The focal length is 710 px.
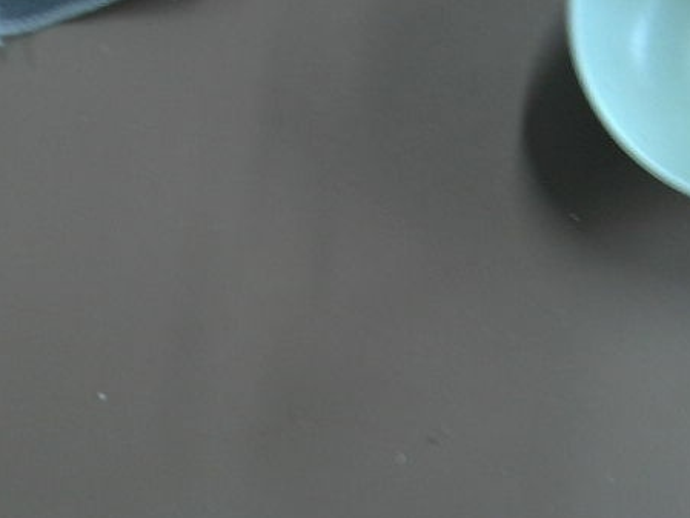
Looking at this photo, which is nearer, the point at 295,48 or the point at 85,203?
the point at 295,48

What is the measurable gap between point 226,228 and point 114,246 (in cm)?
5.3

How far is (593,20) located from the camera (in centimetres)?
22.9

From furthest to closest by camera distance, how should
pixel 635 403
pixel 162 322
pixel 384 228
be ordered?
pixel 162 322
pixel 384 228
pixel 635 403

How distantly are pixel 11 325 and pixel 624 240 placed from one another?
0.264m

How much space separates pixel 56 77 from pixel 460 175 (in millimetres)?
189

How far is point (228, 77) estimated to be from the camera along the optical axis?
0.305 metres

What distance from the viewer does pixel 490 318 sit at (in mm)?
273

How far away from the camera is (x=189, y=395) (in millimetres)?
303

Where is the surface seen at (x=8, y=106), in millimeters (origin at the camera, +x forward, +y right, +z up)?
(332, -154, 70)

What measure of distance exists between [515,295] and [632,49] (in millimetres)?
99

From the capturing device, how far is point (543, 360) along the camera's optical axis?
267 millimetres

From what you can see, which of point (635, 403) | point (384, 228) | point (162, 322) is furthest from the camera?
point (162, 322)

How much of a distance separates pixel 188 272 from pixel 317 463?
9.6 centimetres

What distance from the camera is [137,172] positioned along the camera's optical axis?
1.030 feet

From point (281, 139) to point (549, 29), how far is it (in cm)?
11.6

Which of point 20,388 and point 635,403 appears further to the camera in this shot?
point 20,388

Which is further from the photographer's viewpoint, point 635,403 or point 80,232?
point 80,232

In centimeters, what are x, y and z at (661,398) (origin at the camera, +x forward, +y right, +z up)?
(25.6, 11.6, -5.1)

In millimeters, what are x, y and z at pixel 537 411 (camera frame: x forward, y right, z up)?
(267, 73, -58)

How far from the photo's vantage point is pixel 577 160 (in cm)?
26.7

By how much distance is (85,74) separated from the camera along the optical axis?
0.322 metres

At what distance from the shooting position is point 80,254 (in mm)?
319
